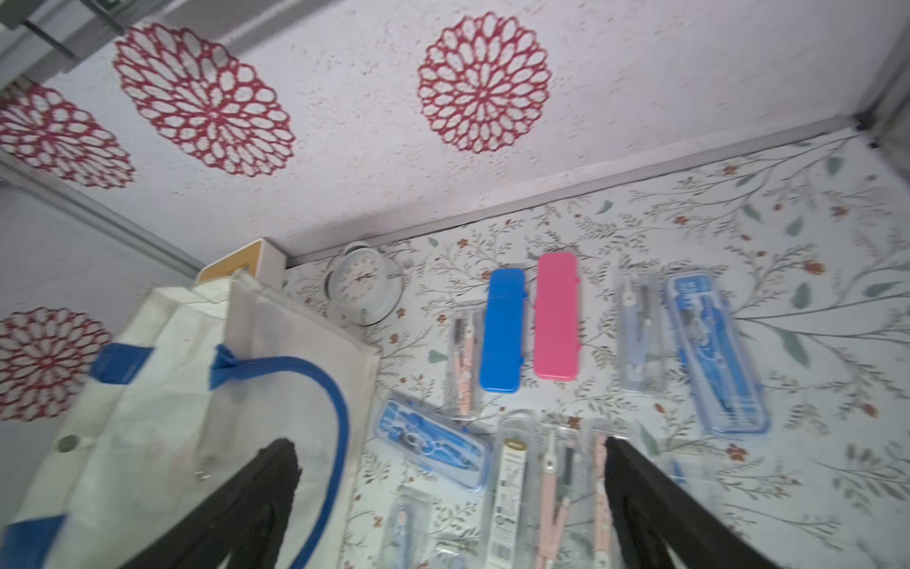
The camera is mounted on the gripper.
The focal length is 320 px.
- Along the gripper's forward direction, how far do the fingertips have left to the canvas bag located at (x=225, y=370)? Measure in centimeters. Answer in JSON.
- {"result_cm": 13.9}
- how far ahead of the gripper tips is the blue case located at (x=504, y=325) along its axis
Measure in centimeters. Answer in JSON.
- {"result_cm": 29.1}
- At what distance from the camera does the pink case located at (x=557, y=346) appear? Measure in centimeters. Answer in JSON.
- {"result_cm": 38.4}
